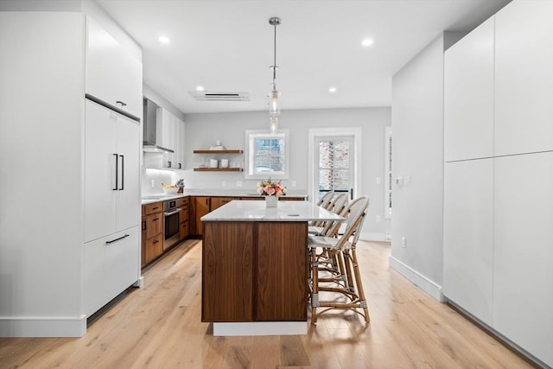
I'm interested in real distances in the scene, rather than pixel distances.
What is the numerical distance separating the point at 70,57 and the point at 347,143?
4975mm

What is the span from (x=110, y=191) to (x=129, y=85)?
1.03 m

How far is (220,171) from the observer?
639cm

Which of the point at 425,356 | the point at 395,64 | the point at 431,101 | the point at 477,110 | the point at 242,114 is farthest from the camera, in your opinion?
the point at 242,114

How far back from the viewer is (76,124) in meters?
2.28

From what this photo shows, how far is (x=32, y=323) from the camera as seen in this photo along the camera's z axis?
2.26m

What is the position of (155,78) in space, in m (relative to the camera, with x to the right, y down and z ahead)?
(-1.69, -1.48, 4.43)

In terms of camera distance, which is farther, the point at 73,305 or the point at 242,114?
the point at 242,114

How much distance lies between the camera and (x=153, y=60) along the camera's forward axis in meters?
3.77

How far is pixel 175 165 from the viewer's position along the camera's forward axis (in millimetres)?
5980

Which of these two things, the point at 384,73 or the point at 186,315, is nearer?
the point at 186,315

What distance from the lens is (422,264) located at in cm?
336

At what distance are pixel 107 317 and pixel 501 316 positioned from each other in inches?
116

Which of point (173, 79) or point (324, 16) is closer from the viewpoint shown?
point (324, 16)

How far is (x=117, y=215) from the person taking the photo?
2838mm

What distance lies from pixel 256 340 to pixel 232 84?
3.60 metres

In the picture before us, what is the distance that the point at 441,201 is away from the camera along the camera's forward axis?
302 cm

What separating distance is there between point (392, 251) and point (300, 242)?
2.35 meters

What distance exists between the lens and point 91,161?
2414 mm

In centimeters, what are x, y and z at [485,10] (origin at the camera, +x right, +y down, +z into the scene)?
(177, -148, 271)

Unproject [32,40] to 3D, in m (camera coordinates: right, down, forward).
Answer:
(-1.74, -1.03, 2.27)

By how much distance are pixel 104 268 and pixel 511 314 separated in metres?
3.02

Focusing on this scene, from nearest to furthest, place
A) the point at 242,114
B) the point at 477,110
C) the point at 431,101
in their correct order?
1. the point at 477,110
2. the point at 431,101
3. the point at 242,114
